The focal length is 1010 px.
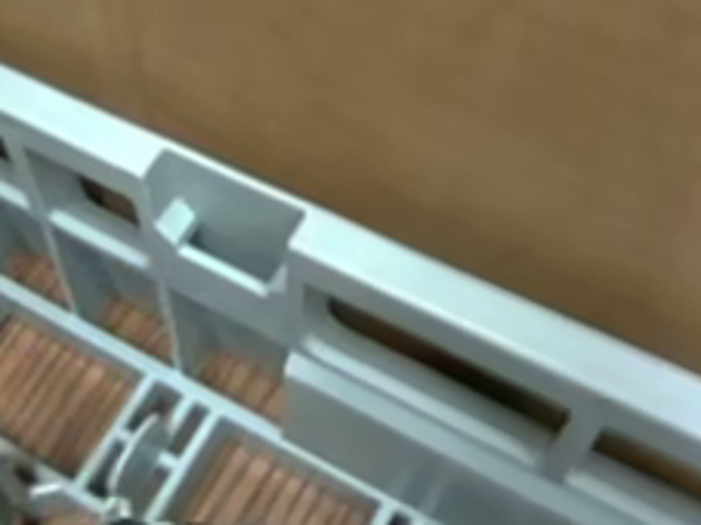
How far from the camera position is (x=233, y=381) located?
0.808 feet

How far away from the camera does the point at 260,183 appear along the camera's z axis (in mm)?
172

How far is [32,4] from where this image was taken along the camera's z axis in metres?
0.18

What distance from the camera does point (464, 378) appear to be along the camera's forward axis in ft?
0.65

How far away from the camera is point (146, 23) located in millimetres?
166

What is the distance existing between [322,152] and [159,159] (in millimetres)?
30

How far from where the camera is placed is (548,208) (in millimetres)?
157

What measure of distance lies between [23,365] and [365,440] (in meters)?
0.10

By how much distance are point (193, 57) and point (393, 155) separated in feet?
0.12

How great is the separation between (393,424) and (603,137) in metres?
0.08

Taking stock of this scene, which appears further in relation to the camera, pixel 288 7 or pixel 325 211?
pixel 325 211

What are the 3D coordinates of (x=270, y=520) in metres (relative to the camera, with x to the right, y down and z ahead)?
(-0.020, 0.061, 0.241)

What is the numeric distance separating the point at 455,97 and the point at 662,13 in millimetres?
34

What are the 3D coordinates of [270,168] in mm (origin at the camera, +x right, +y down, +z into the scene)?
(-15, -17, 184)

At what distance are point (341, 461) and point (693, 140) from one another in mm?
120

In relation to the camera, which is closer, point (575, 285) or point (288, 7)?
point (288, 7)

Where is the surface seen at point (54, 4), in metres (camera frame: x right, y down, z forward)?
(-0.054, -0.047, 0.175)

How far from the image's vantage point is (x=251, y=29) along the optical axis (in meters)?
0.15

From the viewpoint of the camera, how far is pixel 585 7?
0.12 meters

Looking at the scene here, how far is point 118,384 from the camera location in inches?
10.08
